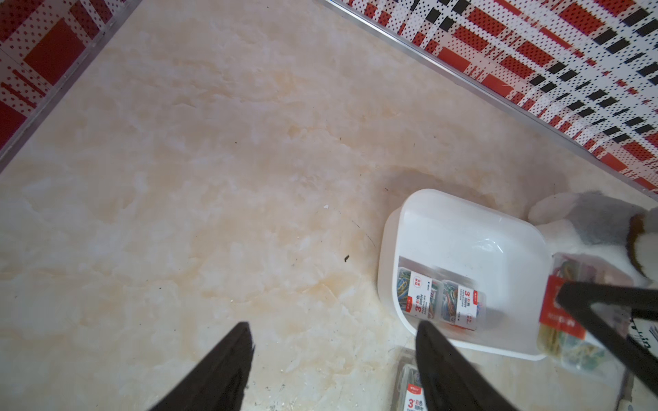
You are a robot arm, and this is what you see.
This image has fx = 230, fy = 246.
- How far must the arm move sideways so the gripper is aligned with the grey-and-white plush dog at (x=588, y=223)?
- Something like 366 mm right.
- Depth to the grey-and-white plush dog at (x=588, y=223), please.
- About 330 mm from the camera.
